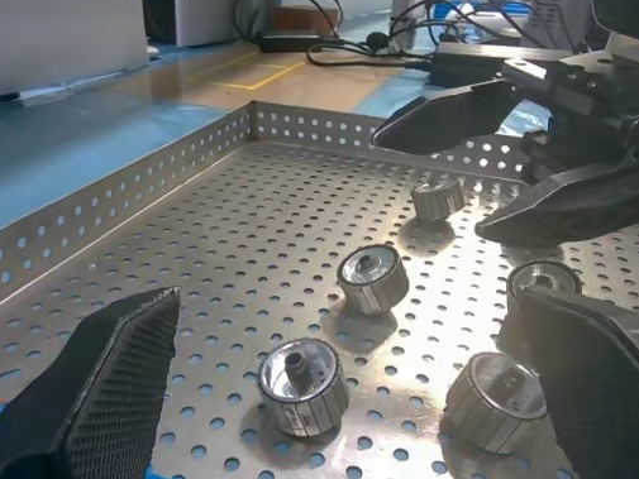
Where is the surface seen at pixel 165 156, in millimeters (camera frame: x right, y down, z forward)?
(-122, -66, 388)

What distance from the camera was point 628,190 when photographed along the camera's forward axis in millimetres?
190

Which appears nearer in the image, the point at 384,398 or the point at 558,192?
the point at 558,192

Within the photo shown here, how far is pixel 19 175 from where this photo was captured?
0.41 metres

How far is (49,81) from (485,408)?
0.68m

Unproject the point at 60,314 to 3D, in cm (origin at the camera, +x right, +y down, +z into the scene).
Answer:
(-14.1, 4.1, 26.1)

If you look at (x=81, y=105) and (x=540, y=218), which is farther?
(x=81, y=105)

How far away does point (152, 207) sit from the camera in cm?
37.5

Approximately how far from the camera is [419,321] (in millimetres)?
269

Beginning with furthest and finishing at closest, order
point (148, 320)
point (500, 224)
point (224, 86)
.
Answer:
1. point (224, 86)
2. point (500, 224)
3. point (148, 320)

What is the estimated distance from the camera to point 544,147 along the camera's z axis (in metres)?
0.25

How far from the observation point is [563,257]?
332 mm

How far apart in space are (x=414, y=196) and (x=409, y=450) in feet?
0.69

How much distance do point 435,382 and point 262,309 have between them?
0.10 m

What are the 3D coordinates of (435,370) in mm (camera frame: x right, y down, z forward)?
(55, 63, 237)

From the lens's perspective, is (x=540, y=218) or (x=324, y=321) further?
(x=324, y=321)

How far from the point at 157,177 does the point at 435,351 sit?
251 mm

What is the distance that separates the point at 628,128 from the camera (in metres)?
0.20

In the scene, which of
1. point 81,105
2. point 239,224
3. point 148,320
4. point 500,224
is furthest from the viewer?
point 81,105

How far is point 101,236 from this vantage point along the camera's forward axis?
0.33 metres

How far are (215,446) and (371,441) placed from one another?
6.2 cm

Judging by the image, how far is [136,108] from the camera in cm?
60.4

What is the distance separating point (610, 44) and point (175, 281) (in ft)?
0.84
